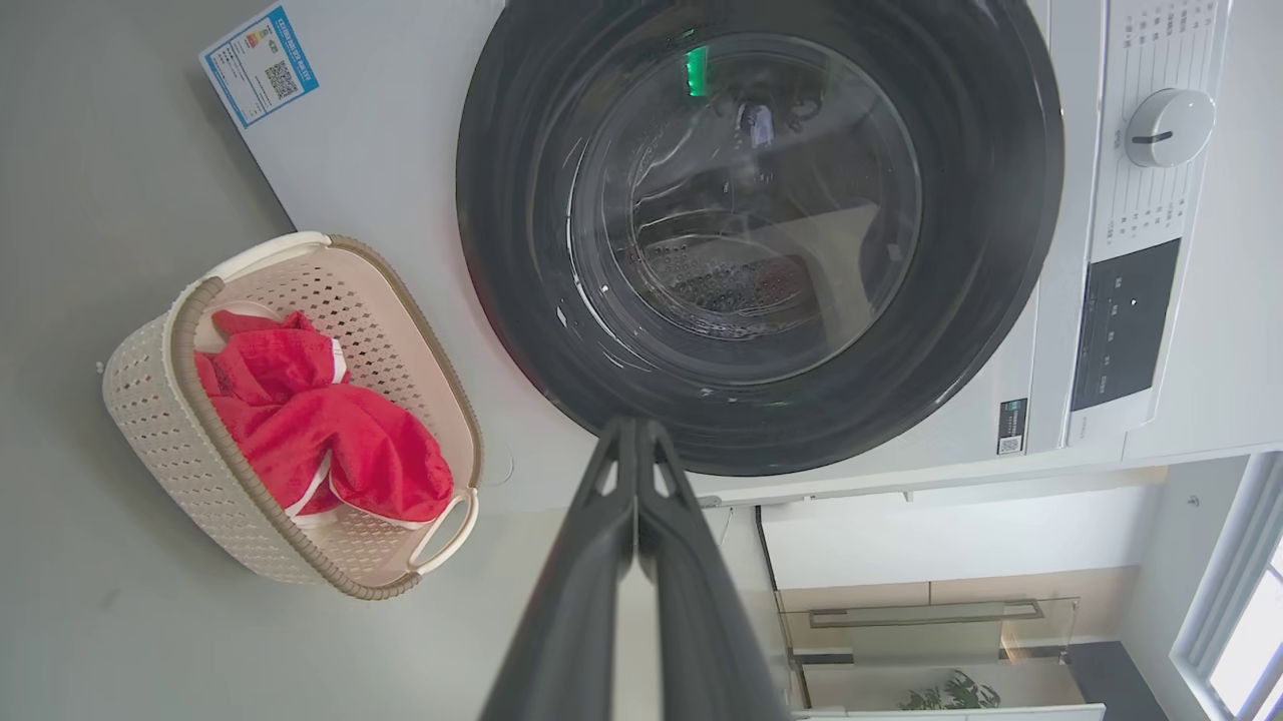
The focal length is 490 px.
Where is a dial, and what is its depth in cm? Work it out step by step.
Position in the image: (1167, 127)
Edges: (1169, 88), (1169, 166)
Apparent size = 166 − 88 = 78 px
Physical size ≈ 5.0 cm
Distance = focal length × physical size ÷ apparent size = 490 × 5.0 ÷ 78 = 31.4 cm
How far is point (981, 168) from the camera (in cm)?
32.8
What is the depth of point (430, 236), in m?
0.437
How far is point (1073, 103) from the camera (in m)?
0.314
